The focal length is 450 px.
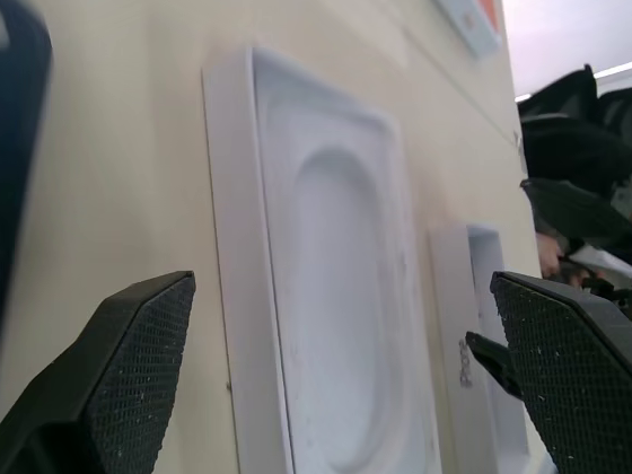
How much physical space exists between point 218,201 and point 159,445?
8.5cm

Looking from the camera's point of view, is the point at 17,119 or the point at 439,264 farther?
the point at 439,264

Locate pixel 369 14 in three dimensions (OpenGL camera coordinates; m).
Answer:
(0.033, 0.138, -0.278)

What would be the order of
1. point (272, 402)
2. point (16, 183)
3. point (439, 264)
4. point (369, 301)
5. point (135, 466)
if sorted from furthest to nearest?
1. point (439, 264)
2. point (369, 301)
3. point (272, 402)
4. point (16, 183)
5. point (135, 466)

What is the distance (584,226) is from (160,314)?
208mm

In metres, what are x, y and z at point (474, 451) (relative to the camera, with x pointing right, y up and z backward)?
(0.106, -0.145, -0.295)

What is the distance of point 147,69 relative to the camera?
0.132 meters

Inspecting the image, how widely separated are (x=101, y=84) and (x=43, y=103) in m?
0.022

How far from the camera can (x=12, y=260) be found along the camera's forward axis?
0.088 m

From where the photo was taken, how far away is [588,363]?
68mm

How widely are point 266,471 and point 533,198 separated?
0.569 ft

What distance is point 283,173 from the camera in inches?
6.70

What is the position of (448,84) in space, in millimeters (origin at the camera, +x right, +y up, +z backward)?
(118, 137, -402)

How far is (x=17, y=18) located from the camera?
0.094m

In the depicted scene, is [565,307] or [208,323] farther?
[208,323]

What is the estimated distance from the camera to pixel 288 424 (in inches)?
5.36

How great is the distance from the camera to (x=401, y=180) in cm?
23.5

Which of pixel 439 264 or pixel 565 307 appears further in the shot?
pixel 439 264

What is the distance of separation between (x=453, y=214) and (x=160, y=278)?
12.03 inches

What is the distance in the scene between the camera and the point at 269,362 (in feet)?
0.444

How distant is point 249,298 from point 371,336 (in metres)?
0.091

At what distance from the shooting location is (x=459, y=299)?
0.307m

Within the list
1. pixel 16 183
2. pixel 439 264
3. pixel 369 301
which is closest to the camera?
pixel 16 183
